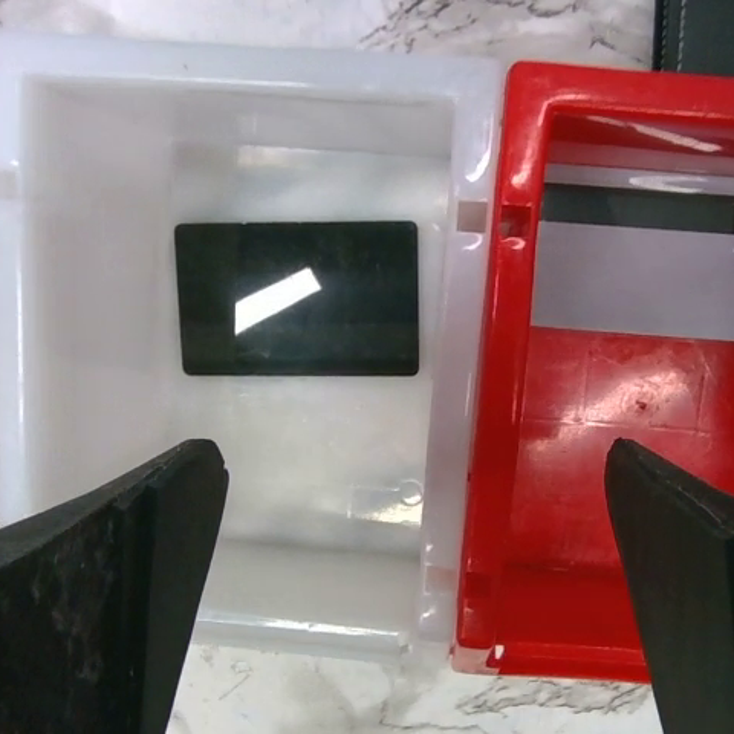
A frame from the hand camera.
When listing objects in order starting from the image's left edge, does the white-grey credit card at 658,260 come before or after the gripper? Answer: after
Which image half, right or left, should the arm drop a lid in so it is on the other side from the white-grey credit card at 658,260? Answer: left
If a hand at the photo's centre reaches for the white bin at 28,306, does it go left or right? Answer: left
